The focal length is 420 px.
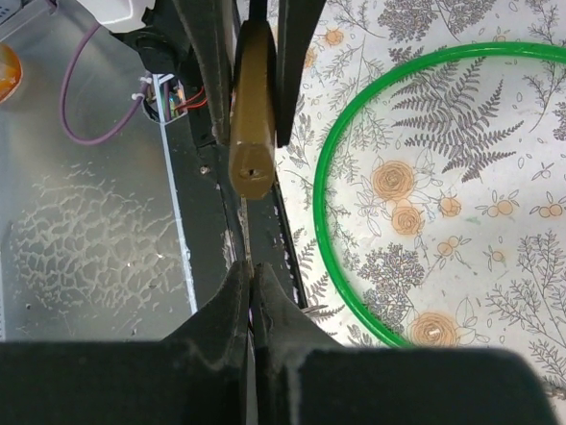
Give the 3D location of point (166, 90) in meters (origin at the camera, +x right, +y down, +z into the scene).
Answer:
(-0.152, -0.159, 0.535)

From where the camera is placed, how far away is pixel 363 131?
0.430 m

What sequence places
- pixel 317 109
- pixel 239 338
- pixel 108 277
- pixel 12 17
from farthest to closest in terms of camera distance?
pixel 12 17 → pixel 108 277 → pixel 317 109 → pixel 239 338

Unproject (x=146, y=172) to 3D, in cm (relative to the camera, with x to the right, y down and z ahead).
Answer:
(-17.6, -5.1, 52.5)

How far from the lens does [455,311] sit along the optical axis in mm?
374

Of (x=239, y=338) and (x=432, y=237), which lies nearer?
(x=239, y=338)

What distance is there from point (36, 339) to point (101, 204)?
0.216 metres

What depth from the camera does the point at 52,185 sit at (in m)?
0.591

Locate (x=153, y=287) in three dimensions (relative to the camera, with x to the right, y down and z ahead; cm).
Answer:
(-15.8, 9.2, 49.5)

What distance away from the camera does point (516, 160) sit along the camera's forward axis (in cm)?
37.5

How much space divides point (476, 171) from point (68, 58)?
594 mm

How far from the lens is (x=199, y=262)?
0.474m

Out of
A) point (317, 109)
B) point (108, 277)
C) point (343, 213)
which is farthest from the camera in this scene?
point (108, 277)

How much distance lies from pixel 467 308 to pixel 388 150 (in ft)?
0.532

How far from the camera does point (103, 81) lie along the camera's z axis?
0.583 metres

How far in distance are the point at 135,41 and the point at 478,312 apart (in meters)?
0.405

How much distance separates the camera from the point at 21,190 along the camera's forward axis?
2.022ft

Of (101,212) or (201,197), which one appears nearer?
(201,197)

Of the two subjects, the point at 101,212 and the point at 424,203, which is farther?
the point at 101,212

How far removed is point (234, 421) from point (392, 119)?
39.8cm

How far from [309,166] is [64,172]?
0.373m

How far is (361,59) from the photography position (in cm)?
44.3

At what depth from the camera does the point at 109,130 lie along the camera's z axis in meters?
0.565
